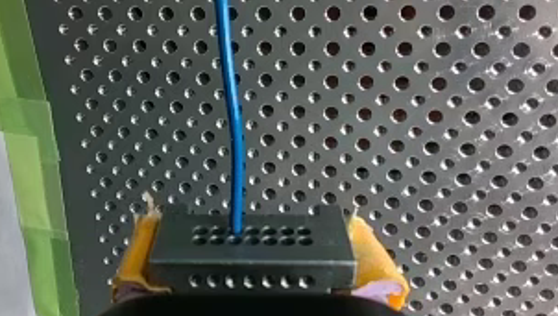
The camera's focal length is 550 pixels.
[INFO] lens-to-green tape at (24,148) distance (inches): 16
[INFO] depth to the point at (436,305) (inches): 15
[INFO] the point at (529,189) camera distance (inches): 14
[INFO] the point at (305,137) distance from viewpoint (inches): 14
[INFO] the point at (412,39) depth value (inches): 12
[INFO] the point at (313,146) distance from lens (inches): 14
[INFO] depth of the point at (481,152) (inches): 13
